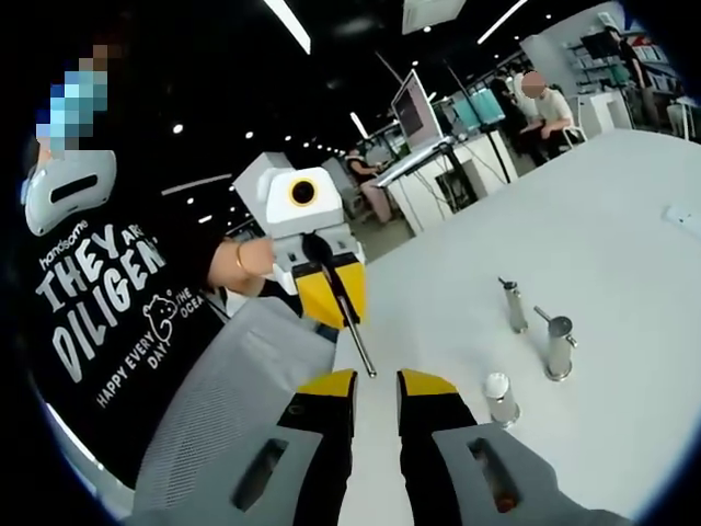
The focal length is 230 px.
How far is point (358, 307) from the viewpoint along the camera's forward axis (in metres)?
0.141

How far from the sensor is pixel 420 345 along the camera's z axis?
0.278 metres

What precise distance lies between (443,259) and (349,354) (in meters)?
0.242

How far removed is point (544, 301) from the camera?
20.5 cm

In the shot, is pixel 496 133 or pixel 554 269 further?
pixel 496 133

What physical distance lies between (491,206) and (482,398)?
451 millimetres

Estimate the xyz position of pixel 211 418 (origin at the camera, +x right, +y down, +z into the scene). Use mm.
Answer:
(-178, 175, 184)

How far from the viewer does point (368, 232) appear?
13.916ft

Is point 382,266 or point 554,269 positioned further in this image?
point 382,266

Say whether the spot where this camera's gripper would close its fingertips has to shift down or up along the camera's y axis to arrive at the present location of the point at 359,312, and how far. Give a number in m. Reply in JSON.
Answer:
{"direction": "up", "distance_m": 0.035}

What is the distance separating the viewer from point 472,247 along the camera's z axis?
39.3cm

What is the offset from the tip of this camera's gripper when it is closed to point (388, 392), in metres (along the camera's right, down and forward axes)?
(0.023, 0.082, 0.114)

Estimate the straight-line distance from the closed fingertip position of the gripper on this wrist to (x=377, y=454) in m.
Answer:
0.130

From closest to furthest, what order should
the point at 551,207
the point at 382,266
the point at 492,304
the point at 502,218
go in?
the point at 492,304 → the point at 551,207 → the point at 502,218 → the point at 382,266

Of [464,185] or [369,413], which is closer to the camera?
[369,413]

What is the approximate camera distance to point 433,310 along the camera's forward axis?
32.1cm

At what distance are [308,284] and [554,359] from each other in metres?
0.198

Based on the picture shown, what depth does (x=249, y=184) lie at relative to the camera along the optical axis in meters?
3.917

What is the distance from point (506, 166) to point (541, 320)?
2.107 m

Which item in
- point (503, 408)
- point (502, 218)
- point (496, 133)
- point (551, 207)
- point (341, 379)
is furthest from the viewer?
point (496, 133)

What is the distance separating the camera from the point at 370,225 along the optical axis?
15.306ft

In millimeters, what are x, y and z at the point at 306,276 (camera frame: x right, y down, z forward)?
(-41, 6, 159)

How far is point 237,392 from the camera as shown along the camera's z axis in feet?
0.756

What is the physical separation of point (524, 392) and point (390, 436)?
134 mm

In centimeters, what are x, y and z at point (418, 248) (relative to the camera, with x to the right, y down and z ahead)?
(12.4, -4.6, 52.4)

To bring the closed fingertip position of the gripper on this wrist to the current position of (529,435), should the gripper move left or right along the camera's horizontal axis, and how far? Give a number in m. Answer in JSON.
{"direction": "right", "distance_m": 0.124}

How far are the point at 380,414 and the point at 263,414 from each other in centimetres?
14.7
